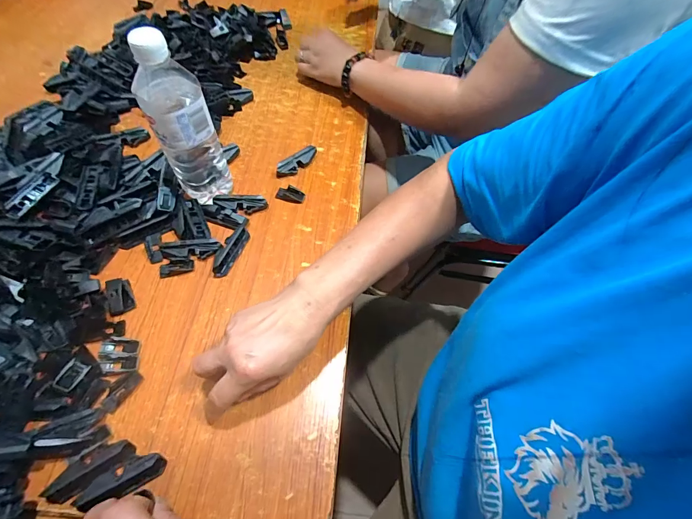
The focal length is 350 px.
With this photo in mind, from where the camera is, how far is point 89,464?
0.318 m

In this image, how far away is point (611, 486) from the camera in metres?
0.169

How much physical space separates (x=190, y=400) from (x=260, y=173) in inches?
12.88

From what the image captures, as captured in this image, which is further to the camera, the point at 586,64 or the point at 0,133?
the point at 0,133

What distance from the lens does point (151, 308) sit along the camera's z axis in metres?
0.414

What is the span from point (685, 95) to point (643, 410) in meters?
0.159

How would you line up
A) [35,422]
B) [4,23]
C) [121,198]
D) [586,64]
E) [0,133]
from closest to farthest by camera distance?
[35,422]
[586,64]
[121,198]
[0,133]
[4,23]

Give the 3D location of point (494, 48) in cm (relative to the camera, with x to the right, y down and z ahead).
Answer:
(17.2, -24.4, 40.6)

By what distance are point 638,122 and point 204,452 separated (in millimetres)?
426

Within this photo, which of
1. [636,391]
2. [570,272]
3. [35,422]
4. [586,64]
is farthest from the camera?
[586,64]

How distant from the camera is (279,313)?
0.322 m

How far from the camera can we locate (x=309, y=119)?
0.604 m

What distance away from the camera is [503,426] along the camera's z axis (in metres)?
0.241

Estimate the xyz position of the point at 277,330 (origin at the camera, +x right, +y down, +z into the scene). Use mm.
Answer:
(-62, 64, 316)

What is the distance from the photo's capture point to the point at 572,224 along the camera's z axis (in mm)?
230

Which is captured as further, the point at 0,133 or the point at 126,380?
the point at 0,133

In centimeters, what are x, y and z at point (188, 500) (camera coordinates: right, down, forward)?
(-14.3, 21.8, 31.7)

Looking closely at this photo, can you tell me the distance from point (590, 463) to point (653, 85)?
0.673 feet

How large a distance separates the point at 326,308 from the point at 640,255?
22.8cm

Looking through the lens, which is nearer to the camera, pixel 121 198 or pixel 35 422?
pixel 35 422

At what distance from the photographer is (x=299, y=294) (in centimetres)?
32.8

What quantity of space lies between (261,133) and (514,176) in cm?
43.0

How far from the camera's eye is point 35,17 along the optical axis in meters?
0.751
